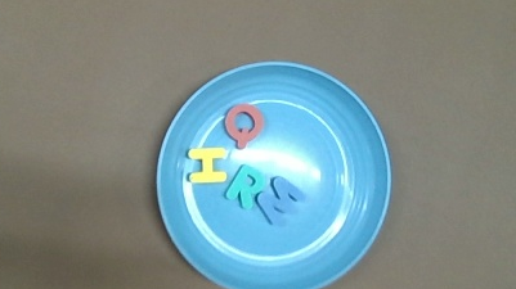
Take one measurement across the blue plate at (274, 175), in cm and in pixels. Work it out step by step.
Actual size ≈ 19.5 cm
Edges: (157, 179), (390, 179)
Apparent size = 390 - 157 = 233 px
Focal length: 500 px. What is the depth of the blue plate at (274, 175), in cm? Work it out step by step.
Depth = focal length * actual size / apparent size = 500 * 19.5 / 233 = 41.8 cm
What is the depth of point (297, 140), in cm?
43.0
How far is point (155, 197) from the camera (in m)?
0.427
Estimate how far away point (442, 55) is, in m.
0.442
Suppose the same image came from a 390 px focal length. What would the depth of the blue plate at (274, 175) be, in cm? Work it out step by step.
Depth = focal length * actual size / apparent size = 390 * 19.5 / 233 = 32.6 cm
